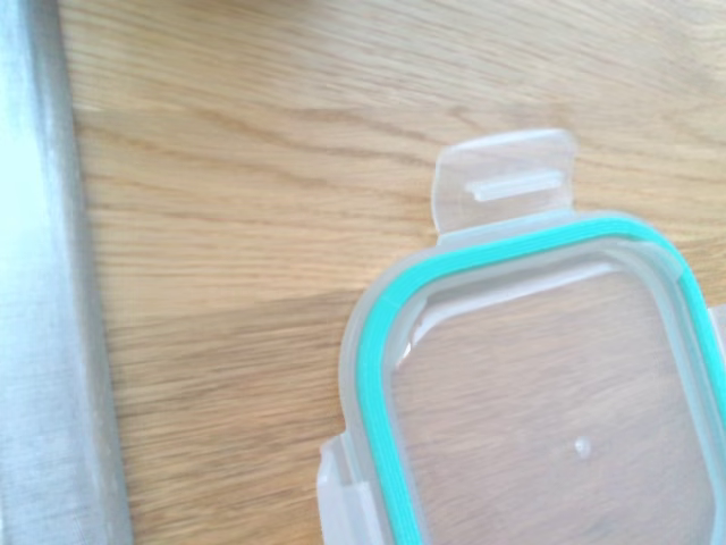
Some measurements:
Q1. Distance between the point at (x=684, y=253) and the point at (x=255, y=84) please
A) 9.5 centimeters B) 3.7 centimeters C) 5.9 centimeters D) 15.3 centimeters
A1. D

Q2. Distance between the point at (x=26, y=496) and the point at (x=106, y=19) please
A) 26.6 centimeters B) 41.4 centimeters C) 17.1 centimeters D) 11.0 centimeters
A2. D

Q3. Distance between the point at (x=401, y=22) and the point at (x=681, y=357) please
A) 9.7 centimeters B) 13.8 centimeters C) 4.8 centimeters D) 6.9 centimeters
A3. B

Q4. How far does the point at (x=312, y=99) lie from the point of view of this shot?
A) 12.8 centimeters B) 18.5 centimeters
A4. B

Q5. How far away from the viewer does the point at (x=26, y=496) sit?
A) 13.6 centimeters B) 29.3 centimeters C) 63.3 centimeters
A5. A

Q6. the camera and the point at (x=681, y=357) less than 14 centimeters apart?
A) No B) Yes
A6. A

